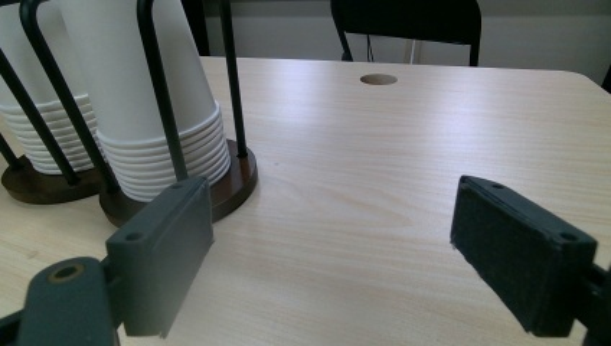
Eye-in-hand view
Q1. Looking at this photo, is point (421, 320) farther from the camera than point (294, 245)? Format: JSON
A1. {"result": false}

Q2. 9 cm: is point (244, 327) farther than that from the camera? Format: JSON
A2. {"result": true}

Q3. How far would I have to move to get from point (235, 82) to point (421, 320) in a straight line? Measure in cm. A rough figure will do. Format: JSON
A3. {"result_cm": 18}

